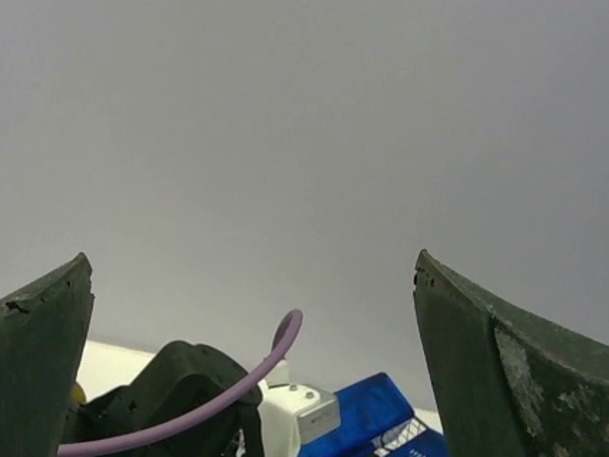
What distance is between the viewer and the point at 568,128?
66.9 centimetres

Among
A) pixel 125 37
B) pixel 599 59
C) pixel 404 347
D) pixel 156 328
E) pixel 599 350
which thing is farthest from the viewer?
pixel 156 328

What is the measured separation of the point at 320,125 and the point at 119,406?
0.467 meters

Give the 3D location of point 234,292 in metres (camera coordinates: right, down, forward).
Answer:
(-0.106, 0.096, 0.848)

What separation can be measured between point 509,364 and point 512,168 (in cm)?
65.6

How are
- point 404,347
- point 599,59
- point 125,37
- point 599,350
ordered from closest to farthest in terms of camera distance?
point 599,350, point 599,59, point 125,37, point 404,347

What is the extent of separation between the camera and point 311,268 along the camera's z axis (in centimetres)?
80.8

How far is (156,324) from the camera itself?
899 mm

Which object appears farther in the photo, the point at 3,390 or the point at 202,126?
the point at 202,126

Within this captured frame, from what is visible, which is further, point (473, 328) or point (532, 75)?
point (532, 75)

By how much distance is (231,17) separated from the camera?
2.254 ft

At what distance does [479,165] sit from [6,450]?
0.673 m

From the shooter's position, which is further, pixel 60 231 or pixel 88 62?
pixel 60 231

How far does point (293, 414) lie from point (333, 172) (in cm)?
40.2

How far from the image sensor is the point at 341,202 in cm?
75.9

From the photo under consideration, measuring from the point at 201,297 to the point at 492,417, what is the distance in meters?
0.792

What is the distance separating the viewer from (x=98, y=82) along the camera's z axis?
754mm

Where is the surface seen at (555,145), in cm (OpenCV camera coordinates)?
(29.8, -10.0, 67.9)

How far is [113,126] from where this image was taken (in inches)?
30.59

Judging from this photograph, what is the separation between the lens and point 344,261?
79.4 cm

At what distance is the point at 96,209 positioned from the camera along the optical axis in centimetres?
83.7

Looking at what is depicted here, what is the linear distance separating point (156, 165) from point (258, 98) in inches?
7.19

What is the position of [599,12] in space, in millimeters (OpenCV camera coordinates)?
(321, -236, 613)
